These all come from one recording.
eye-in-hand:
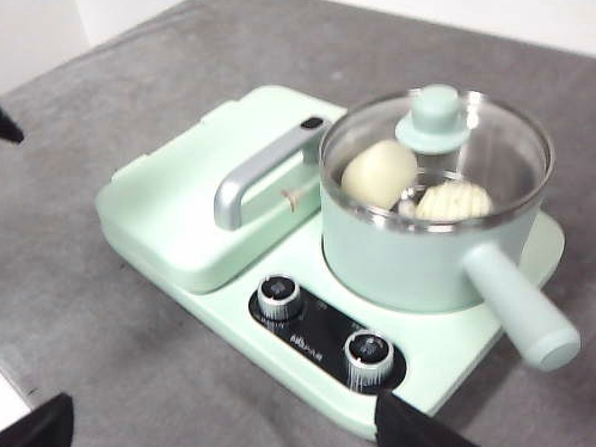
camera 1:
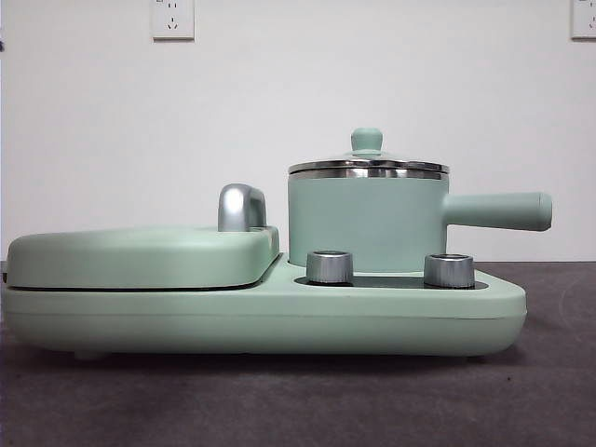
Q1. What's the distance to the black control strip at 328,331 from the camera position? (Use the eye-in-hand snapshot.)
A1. Somewhere near 404 mm.

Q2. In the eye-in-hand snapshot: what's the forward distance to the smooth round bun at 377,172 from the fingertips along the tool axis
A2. 312 mm.

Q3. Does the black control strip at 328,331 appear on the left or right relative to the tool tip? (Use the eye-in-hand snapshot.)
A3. Right, I think.

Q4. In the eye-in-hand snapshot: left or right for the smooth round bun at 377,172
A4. Right for the smooth round bun at 377,172.

